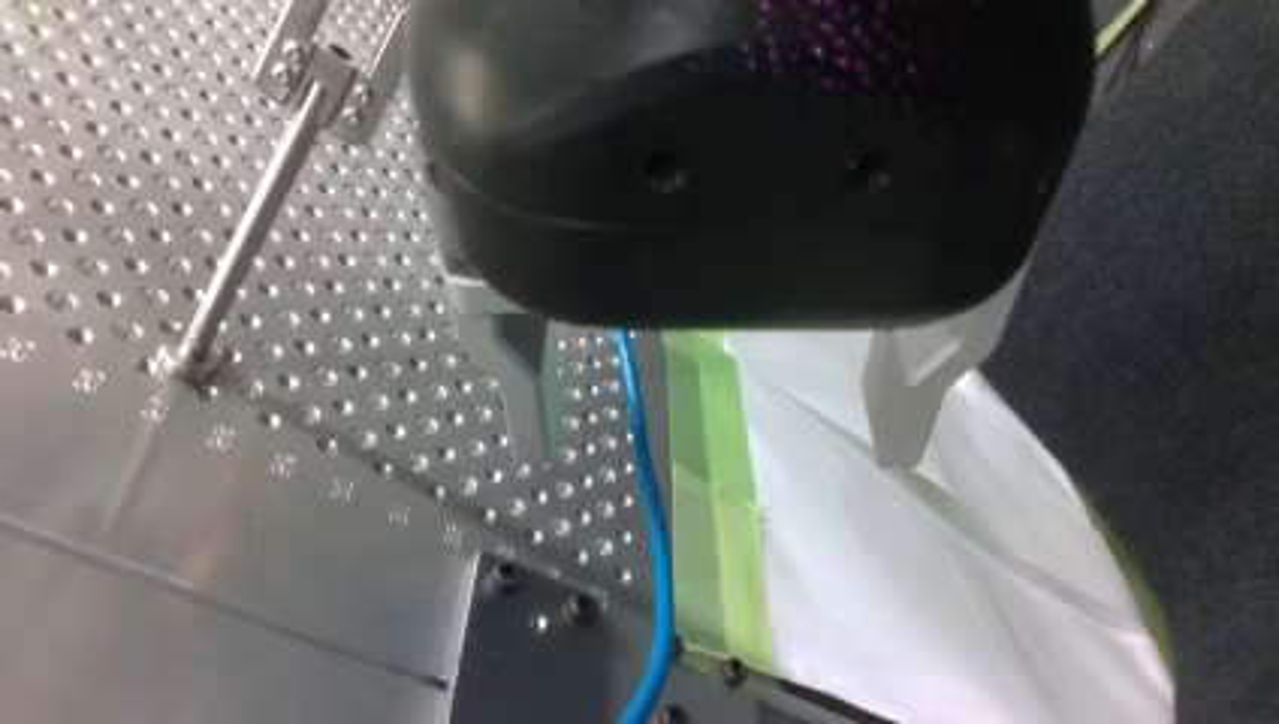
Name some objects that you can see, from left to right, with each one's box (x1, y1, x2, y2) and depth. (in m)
1. metal rod: [169, 81, 329, 377], 0.268 m
2. green tape: [667, 332, 775, 673], 0.414 m
3. white cloth: [727, 332, 1173, 724], 0.545 m

